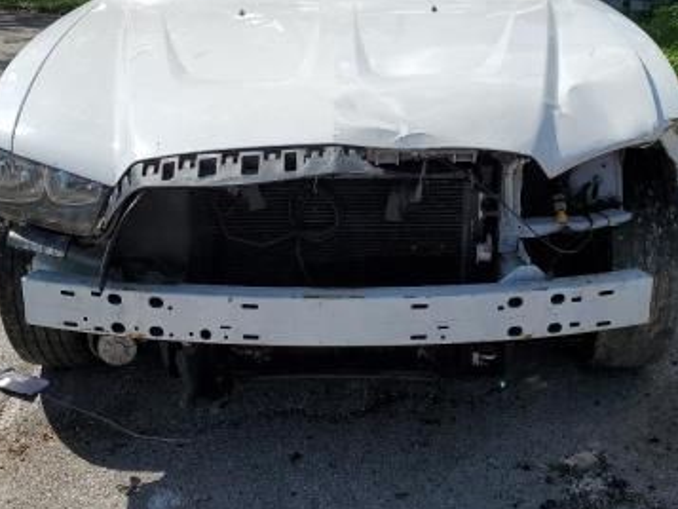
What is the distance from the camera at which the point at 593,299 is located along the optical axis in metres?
2.45

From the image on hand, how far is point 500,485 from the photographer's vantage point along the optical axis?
266 centimetres

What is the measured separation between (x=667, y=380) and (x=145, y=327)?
1748mm

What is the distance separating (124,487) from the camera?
268 cm

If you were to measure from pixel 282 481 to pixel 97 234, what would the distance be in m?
0.86

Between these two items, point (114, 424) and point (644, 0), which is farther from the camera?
point (644, 0)

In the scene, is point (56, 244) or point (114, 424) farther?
point (114, 424)

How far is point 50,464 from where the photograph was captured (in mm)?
2785

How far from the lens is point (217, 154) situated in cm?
229

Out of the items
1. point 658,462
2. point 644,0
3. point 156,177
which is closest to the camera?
point 156,177

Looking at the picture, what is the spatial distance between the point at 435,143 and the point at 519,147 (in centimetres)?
21

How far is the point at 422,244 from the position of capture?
105 inches

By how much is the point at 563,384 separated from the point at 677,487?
590 millimetres

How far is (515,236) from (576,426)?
0.72 m

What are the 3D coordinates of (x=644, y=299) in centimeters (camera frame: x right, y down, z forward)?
(79, 11, 250)

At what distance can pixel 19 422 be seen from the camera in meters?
3.00

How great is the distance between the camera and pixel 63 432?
2943 mm

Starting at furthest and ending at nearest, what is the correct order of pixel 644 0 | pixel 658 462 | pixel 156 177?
pixel 644 0
pixel 658 462
pixel 156 177

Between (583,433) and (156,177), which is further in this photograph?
(583,433)

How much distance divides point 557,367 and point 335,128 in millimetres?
1387

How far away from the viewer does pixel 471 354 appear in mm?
2642

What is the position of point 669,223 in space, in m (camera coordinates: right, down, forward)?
(0.94, -0.09, 2.72)

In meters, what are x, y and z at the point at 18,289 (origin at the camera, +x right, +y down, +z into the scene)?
(-0.95, 0.10, 2.85)
